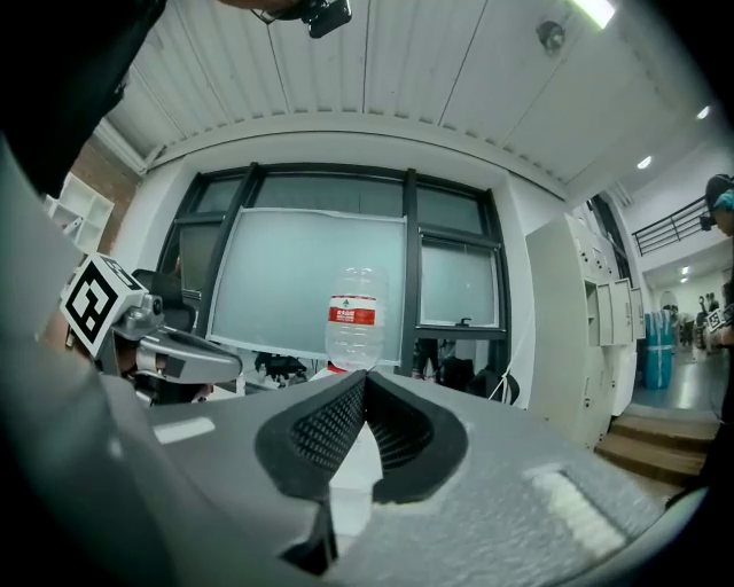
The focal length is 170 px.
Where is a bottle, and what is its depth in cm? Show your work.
Pixel: (358, 304)
Opposite edges: (328, 316), (384, 321)
Size in the image = sqrt((384 - 328)^2 + (321 - 316)^2) = 56 px
Actual size: about 20.8 cm
Distance = focal length * actual size / size in the image = 170 * 20.8 / 56 = 63.1 cm
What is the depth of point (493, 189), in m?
1.450
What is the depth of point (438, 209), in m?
1.576
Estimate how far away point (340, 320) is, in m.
0.604
